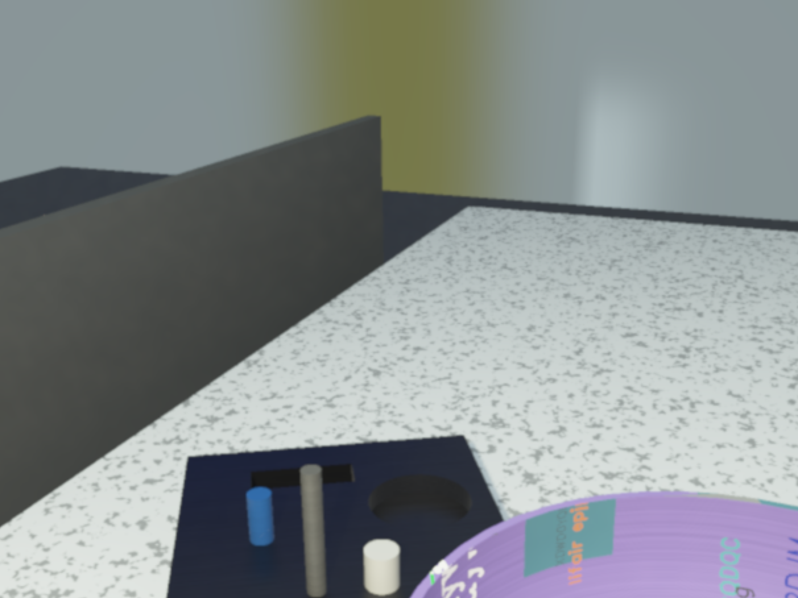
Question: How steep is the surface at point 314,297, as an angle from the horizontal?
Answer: roughly 90 degrees

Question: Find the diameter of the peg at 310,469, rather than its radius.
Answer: roughly 8 mm

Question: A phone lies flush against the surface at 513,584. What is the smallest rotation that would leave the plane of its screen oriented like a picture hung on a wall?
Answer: roughly 11 degrees

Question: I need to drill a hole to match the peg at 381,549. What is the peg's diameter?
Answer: roughly 15 mm

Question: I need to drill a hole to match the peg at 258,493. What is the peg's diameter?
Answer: roughly 11 mm

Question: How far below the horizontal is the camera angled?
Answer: roughly 19 degrees

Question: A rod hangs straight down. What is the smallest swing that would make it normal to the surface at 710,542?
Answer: roughly 85 degrees

